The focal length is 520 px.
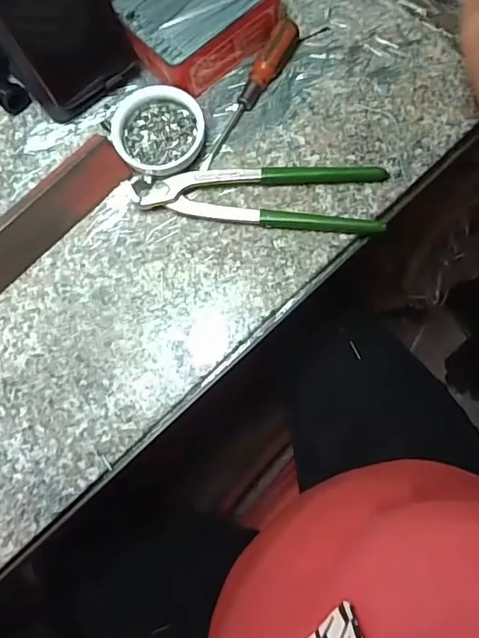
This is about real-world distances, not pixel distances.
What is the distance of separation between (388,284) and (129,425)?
2.233 feet

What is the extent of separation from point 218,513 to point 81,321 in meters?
0.704

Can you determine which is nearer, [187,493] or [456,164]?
[456,164]

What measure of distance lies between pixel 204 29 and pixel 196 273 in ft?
0.667

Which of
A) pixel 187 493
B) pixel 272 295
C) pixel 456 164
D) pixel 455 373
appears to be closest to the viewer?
pixel 272 295

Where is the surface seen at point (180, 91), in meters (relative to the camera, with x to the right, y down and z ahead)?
(-0.049, -0.186, 0.415)

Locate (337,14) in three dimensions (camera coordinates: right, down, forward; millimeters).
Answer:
(88, -274, 447)

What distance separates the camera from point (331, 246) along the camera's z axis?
40.5cm

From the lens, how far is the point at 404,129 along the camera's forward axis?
0.421 metres

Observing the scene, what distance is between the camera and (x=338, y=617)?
0.283m

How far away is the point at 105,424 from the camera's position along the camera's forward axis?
0.391 meters

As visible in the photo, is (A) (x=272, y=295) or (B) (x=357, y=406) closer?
(A) (x=272, y=295)

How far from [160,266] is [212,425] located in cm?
66.7

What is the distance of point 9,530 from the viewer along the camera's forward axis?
0.383 m

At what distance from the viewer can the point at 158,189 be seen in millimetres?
405

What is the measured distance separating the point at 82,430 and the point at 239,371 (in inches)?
26.10

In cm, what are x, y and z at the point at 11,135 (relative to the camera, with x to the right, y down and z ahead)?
(-19.7, -15.9, 44.7)

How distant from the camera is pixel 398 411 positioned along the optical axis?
0.518m

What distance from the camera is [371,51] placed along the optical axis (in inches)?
17.13

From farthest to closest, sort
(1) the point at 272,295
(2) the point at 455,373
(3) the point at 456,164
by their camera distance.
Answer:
(2) the point at 455,373 → (3) the point at 456,164 → (1) the point at 272,295

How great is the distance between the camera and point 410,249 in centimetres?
91.8

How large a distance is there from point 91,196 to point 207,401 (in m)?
0.663

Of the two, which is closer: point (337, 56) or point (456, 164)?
point (337, 56)
